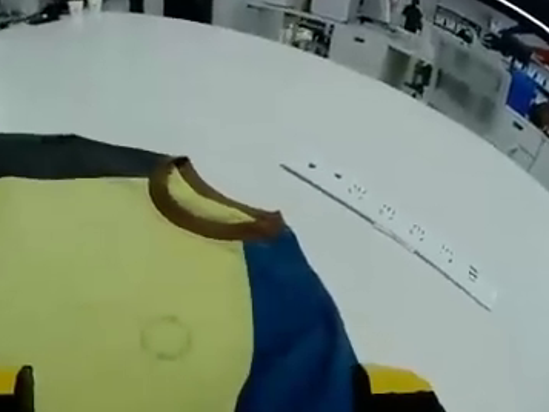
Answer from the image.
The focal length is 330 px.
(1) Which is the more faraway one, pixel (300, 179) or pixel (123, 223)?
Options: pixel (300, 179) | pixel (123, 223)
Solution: pixel (300, 179)
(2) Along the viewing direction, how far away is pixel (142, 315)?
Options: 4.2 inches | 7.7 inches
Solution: 7.7 inches
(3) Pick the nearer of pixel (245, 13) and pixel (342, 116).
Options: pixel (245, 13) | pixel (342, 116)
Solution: pixel (342, 116)
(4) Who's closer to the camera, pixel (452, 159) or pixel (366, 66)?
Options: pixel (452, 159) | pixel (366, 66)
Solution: pixel (452, 159)
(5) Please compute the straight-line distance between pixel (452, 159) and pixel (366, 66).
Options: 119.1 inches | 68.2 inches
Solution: 68.2 inches
